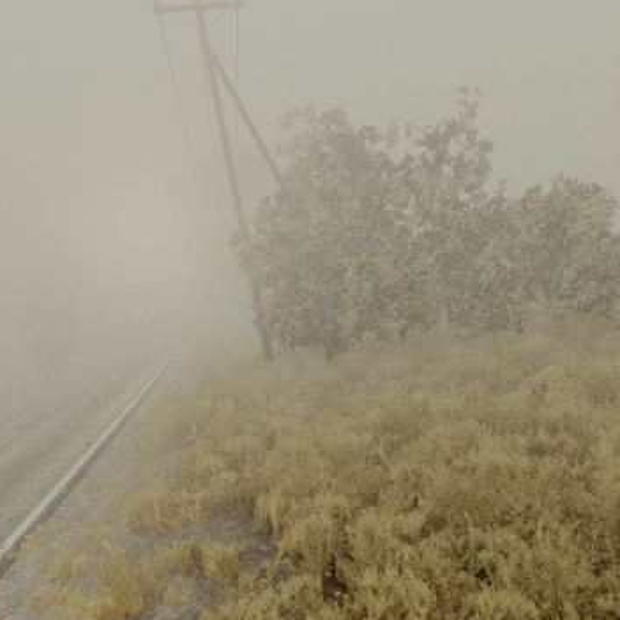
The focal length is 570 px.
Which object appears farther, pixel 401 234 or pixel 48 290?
pixel 48 290

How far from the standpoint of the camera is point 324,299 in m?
17.1

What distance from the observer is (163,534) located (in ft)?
22.9

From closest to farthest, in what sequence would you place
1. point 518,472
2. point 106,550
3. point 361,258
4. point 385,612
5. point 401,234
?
1. point 385,612
2. point 518,472
3. point 106,550
4. point 401,234
5. point 361,258

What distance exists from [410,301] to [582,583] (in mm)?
11236

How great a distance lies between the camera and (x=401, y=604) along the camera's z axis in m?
3.96

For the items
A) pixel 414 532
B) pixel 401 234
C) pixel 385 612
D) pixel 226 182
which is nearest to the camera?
pixel 385 612

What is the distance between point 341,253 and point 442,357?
4264 mm

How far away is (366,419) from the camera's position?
8.73m

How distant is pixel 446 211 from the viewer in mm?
13492

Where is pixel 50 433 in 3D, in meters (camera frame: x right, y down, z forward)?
(-7.46, 3.58, 15.71)

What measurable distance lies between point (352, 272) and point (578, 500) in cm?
1018

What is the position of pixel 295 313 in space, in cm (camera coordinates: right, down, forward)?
(-42, 17, 1654)

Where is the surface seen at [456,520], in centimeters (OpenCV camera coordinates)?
(136, 196, 507)

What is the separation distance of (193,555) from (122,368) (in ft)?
96.0

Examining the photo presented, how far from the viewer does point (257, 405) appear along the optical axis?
12.5m

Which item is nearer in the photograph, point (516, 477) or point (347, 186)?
point (516, 477)

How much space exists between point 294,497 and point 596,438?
3.41 meters

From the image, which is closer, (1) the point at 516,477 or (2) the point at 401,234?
(1) the point at 516,477

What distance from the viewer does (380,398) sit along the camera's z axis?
10977 millimetres
